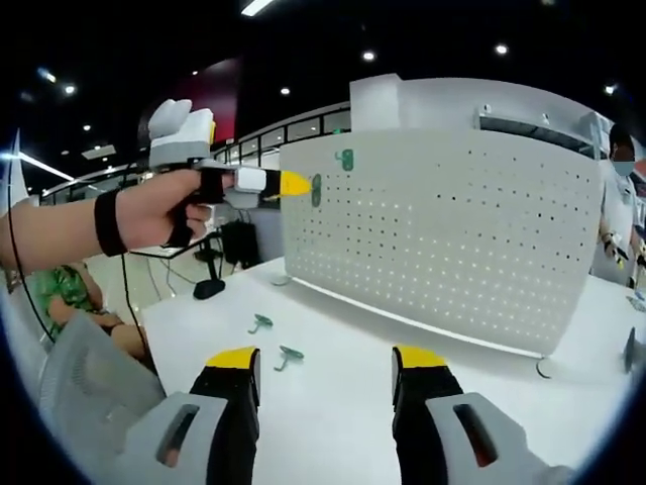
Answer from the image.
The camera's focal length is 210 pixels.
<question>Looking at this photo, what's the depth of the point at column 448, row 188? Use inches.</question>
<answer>11.4</answer>
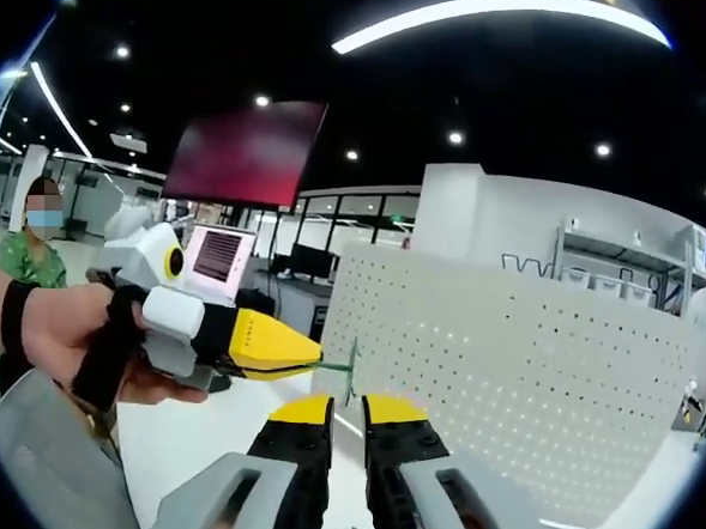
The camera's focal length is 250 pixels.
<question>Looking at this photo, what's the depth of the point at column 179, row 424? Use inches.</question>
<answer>11.2</answer>
